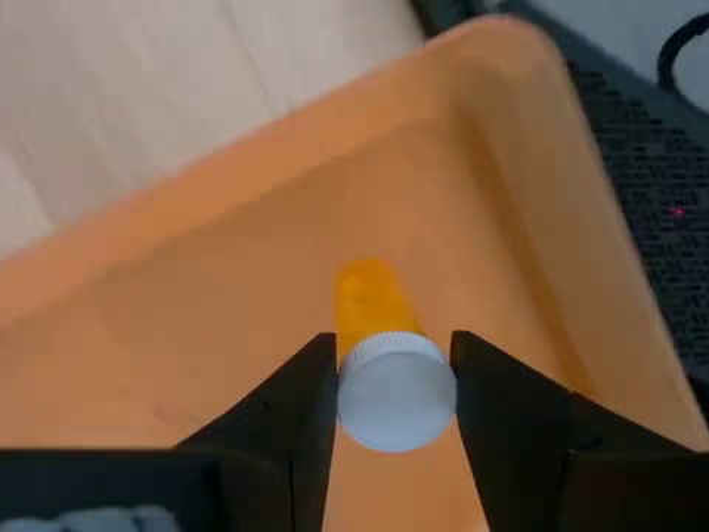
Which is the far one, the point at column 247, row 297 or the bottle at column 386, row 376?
Of the point at column 247, row 297 and the bottle at column 386, row 376, the camera is farther from the point at column 247, row 297.
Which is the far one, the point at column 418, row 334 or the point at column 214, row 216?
Of the point at column 418, row 334 and the point at column 214, row 216, the camera is farther from the point at column 214, row 216.
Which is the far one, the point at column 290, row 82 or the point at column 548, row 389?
Of the point at column 290, row 82 and the point at column 548, row 389, the camera is farther from the point at column 290, row 82.
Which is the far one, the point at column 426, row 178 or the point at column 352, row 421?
Of the point at column 426, row 178 and the point at column 352, row 421, the camera is farther from the point at column 426, row 178.
